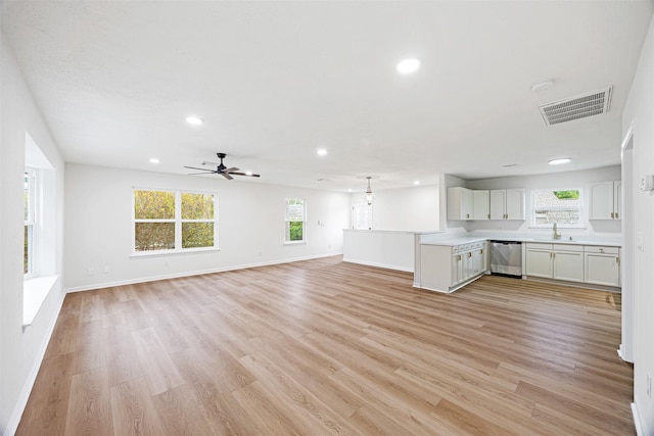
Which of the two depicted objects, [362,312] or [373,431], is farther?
[362,312]

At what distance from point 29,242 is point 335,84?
4.65m

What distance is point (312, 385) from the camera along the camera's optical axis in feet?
7.22

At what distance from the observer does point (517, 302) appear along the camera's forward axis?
425 cm

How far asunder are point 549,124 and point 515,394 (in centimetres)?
279

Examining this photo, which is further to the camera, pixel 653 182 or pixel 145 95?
pixel 145 95

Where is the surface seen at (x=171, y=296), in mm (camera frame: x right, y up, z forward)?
(-2807, -1417, 4738)

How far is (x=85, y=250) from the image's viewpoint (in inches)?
204

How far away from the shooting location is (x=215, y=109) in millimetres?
2637

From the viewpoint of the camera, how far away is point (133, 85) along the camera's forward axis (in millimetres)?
2143

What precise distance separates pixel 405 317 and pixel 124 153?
5.14 meters

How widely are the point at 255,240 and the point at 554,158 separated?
7049 mm

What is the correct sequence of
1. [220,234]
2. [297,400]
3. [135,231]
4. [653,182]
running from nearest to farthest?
[653,182]
[297,400]
[135,231]
[220,234]

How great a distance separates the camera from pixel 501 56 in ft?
5.73

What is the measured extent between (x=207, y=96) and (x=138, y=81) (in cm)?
50

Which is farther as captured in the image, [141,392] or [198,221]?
[198,221]

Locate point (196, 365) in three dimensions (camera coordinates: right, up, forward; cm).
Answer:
(-125, -142, 253)

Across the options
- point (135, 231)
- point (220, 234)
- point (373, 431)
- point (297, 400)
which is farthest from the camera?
point (220, 234)

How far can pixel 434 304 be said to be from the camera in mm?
4184

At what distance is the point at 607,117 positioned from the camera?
9.27 feet

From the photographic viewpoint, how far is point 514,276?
19.5 feet

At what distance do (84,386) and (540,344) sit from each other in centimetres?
442

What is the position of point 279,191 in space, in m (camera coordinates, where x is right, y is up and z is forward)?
(-1.50, 0.84, 8.29)
